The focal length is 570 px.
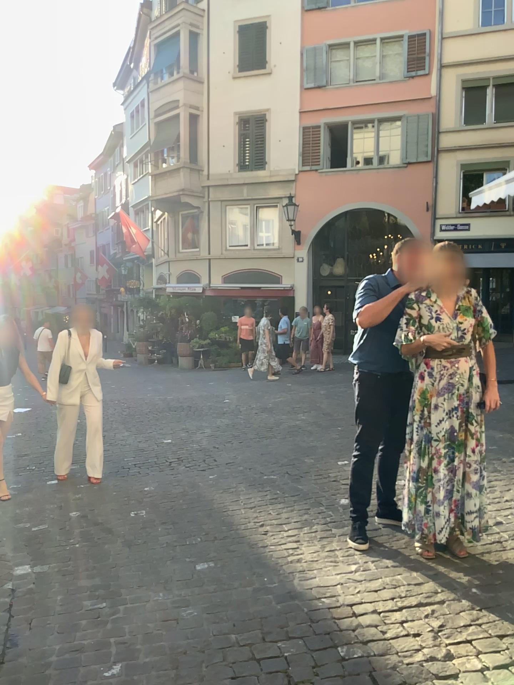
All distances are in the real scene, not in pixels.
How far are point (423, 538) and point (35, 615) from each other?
207 cm

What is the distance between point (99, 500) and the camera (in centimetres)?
448

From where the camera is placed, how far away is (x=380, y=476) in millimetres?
3686

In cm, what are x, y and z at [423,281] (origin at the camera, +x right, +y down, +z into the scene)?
(96, -31, 327)

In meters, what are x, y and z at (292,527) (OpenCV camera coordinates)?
(0.24, 1.26, 3.73)

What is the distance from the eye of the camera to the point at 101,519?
4.03 metres

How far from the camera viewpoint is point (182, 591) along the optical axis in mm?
2898

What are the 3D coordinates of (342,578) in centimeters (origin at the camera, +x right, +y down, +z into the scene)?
(46, 128, 298)

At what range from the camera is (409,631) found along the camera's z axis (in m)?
2.46

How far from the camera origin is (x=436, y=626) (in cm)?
249

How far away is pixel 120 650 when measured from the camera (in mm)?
2379

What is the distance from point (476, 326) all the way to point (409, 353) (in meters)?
0.40

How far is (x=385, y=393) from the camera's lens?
3.47m

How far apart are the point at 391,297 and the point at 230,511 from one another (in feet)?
6.40

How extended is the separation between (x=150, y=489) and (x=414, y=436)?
2399 millimetres

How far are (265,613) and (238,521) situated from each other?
1.22 m

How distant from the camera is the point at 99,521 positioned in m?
3.98
